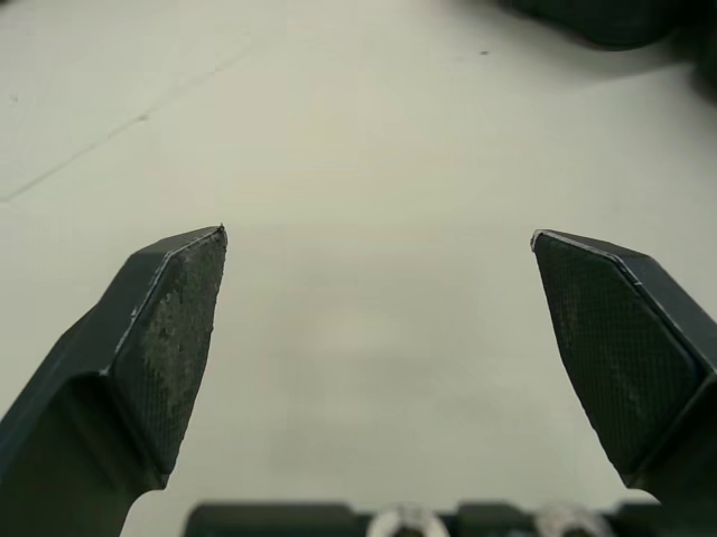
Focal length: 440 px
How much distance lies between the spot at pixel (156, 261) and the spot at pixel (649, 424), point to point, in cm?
7.7 cm
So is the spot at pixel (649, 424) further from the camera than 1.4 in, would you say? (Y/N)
Y
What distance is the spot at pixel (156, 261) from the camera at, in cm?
6.9 cm
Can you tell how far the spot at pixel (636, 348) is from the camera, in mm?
65 mm
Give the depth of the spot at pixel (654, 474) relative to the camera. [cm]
6.4 cm
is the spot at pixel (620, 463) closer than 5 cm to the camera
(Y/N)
N
